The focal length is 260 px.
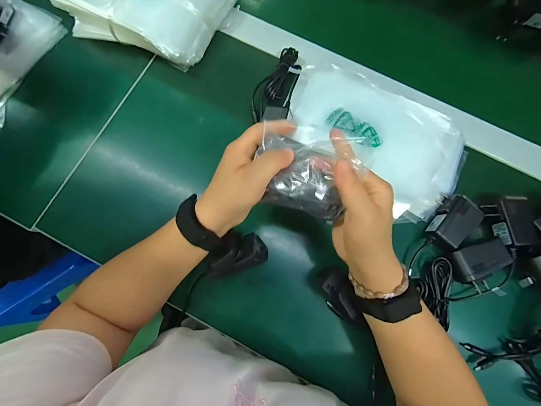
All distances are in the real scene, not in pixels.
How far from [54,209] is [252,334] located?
1.091 feet

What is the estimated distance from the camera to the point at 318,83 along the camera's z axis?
0.39 meters

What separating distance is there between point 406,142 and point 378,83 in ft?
0.32

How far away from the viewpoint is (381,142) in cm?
36.2

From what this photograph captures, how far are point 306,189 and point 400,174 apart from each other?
183mm

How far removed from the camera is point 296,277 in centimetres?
38.8

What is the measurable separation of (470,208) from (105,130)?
1.733ft

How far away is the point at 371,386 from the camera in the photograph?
1.059 feet

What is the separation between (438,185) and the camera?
0.36 meters

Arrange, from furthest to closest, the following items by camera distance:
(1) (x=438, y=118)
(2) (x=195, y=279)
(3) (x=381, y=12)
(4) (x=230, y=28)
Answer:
(3) (x=381, y=12) > (4) (x=230, y=28) > (1) (x=438, y=118) > (2) (x=195, y=279)

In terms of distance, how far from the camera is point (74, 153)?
1.240ft

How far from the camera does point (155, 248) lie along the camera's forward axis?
278mm

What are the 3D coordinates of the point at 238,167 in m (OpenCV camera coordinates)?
(-0.029, -0.033, 0.242)

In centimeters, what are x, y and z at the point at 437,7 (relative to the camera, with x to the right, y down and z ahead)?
(35.0, -40.9, 54.5)

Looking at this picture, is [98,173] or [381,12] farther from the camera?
[381,12]

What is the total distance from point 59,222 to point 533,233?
656mm

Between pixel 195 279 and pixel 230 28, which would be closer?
pixel 195 279

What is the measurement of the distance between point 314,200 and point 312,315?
0.21 metres

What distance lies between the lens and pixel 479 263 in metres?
0.33

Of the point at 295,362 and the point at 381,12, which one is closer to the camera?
the point at 295,362

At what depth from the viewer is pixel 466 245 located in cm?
33.9

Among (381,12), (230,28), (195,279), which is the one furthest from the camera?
(381,12)

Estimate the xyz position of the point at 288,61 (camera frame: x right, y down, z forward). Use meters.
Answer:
(0.029, -0.219, 0.405)
